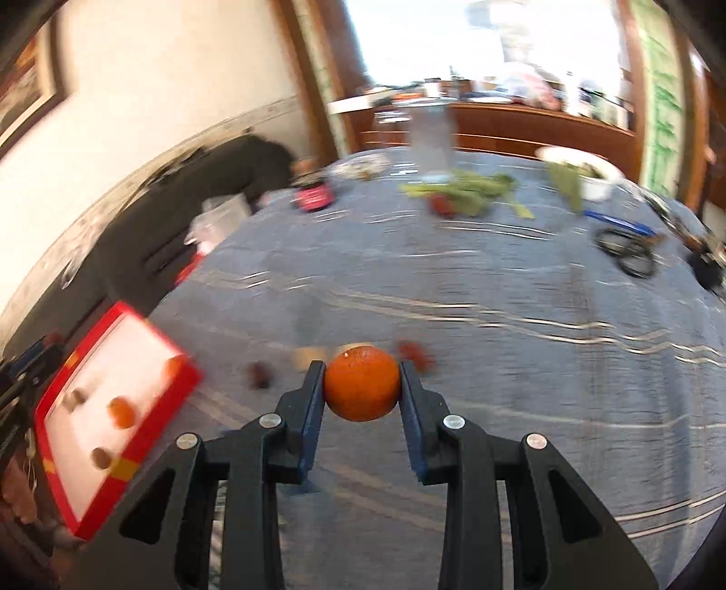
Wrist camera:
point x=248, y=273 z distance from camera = 35.7 cm
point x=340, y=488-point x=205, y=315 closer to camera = point x=340, y=488
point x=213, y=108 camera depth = 104.7 cm
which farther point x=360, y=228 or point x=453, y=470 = point x=360, y=228
